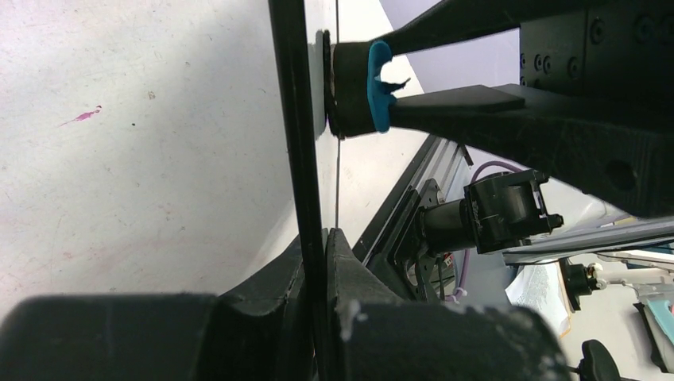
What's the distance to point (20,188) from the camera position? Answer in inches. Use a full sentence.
Point (20,188) sits 6.3 in from the camera.
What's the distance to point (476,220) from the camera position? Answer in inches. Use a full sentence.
Point (476,220) sits 14.8 in from the camera.
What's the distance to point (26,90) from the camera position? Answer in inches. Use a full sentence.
Point (26,90) sits 6.8 in from the camera.
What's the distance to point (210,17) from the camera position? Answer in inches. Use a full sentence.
Point (210,17) sits 11.0 in from the camera.
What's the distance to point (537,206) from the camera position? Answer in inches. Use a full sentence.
Point (537,206) sits 13.5 in from the camera.
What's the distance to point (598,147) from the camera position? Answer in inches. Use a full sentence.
Point (598,147) sits 3.5 in from the camera.
